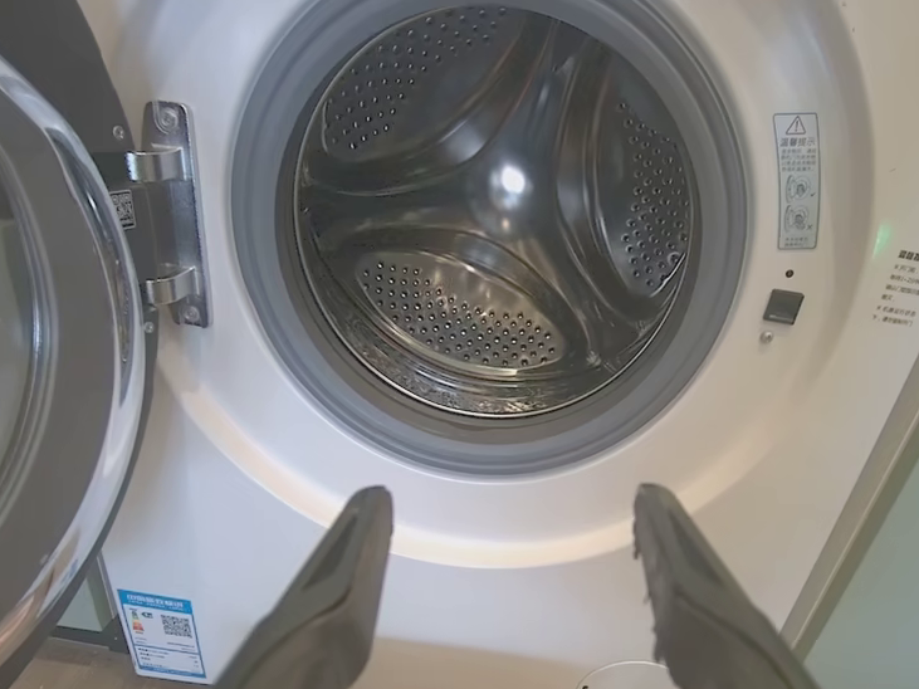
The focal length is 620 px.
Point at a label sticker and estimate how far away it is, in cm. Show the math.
Pixel: (793, 123)
Edges: (795, 113), (801, 250)
Size in the image = √((801 - 795)² + (250 - 113)²) = 137 px
Physical size ≈ 8.2 cm
Depth = focal length · physical size / size in the image = 620 · 8.2 / 137 = 37.1 cm
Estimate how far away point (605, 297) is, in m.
0.421
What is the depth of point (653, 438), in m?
0.475
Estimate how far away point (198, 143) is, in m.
0.376
